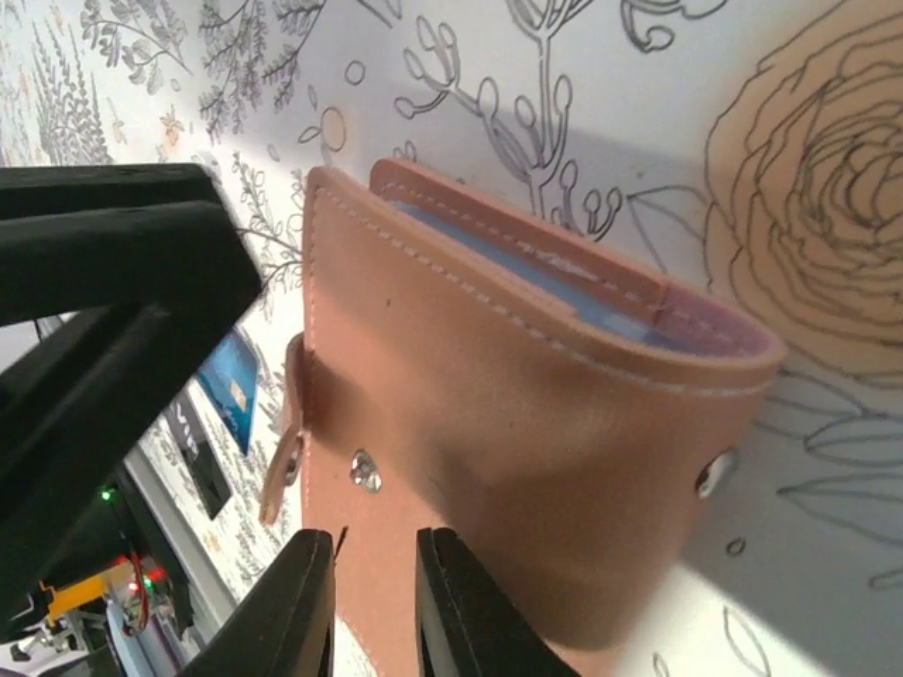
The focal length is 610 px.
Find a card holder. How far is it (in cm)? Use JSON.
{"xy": [528, 387], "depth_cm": 7.6}
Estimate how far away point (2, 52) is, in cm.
40.1
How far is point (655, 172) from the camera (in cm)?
7.5
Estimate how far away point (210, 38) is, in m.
0.159
